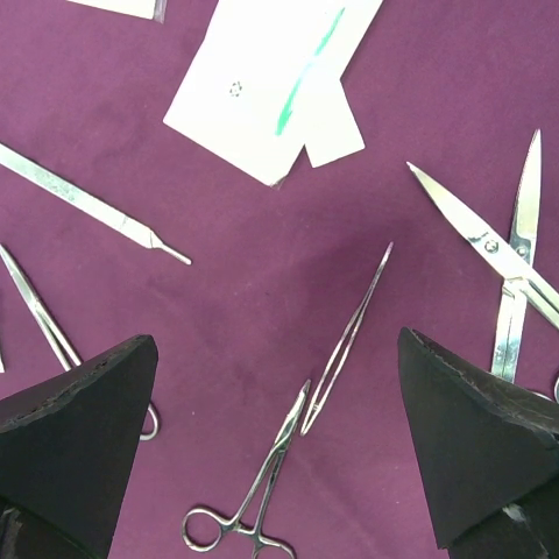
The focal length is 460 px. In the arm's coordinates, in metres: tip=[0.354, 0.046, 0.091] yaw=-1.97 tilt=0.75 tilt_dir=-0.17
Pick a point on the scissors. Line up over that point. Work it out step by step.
Scissors: at (521, 274)
Where the gripper would land: (308, 304)
Error right in the image ≈ 0.089 m
Error up in the image ≈ 0.016 m
Image right, in the arm's axes = (cos(yaw), sin(yaw)) = (cos(-1.97), sin(-1.97)) = (-0.389, -0.921)
Image up, in the arm's axes = (-sin(yaw), cos(yaw)) = (0.921, -0.389)
Move = error right × image right + error up × image up = 0.089 × (-0.389, -0.921) + 0.016 × (0.921, -0.389) = (-0.020, -0.088) m
Target = tip + move = (0.354, 0.046) + (-0.020, -0.088) = (0.334, -0.042) m
Distance to move = √((-0.020)² + (-0.088)²) = 0.090 m
Lined up before the move (within 0.02 m)? 0.090 ≥ 0.02, so no
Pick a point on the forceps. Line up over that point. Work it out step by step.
Forceps: at (345, 338)
Where the gripper would land: (308, 304)
Error right in the image ≈ 0.017 m
Error up in the image ≈ -0.015 m
Image right, in the arm's axes = (cos(yaw), sin(yaw)) = (cos(-1.97), sin(-1.97)) = (-0.389, -0.921)
Image up, in the arm's axes = (-sin(yaw), cos(yaw)) = (0.921, -0.389)
Move = error right × image right + error up × image up = 0.017 × (-0.389, -0.921) + (-0.015) × (0.921, -0.389) = (-0.020, -0.010) m
Target = tip + move = (0.354, 0.046) + (-0.020, -0.010) = (0.334, 0.036) m
Distance to move = √((-0.020)² + (-0.010)²) = 0.022 m
Lined up before the move (within 0.02 m)? 0.022 ≥ 0.02, so no
